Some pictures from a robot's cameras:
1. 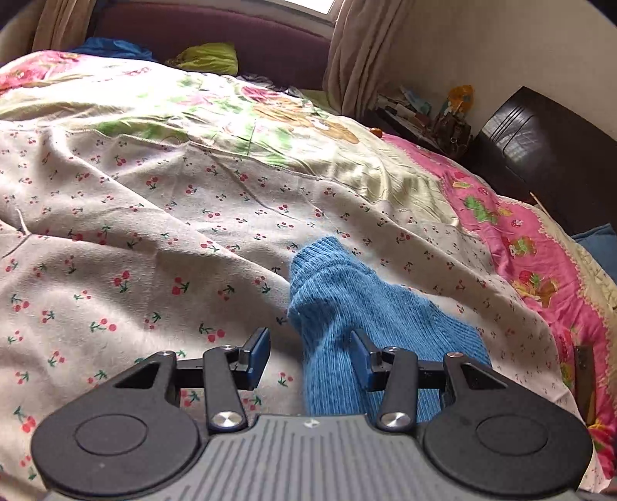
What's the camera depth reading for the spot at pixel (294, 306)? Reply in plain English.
From where the picture was taken, the spot at pixel (294, 306) is about 0.186 metres away.
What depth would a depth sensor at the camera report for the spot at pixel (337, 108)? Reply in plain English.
Seen from the camera, the spot at pixel (337, 108) lies at a depth of 1.561 metres.
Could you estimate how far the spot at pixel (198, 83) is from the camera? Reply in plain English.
The z-distance from the camera to the spot at pixel (198, 83) is 0.618 metres.
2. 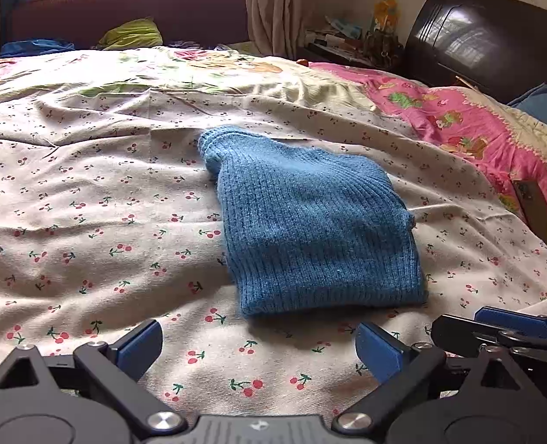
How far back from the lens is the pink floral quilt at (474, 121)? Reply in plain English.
The pink floral quilt at (474, 121) appears at a camera distance of 0.684 metres.
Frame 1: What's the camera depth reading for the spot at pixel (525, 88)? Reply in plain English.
The spot at pixel (525, 88) lies at roughly 0.880 metres from the camera.
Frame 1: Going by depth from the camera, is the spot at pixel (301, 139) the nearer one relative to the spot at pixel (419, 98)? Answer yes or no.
Yes.
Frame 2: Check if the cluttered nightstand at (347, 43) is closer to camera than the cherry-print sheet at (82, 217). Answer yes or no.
No.
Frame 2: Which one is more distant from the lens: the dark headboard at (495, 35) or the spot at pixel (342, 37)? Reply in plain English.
Between the dark headboard at (495, 35) and the spot at pixel (342, 37), the greater distance from the camera belongs to the spot at pixel (342, 37).
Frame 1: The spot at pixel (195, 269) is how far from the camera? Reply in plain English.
The estimated depth of the spot at pixel (195, 269) from the camera is 0.205 metres.
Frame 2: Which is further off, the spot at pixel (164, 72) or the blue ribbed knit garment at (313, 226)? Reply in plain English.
Of the spot at pixel (164, 72) and the blue ribbed knit garment at (313, 226), the camera is farther from the spot at pixel (164, 72).
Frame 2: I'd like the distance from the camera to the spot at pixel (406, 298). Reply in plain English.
Looking through the camera, the spot at pixel (406, 298) is about 0.248 metres away.
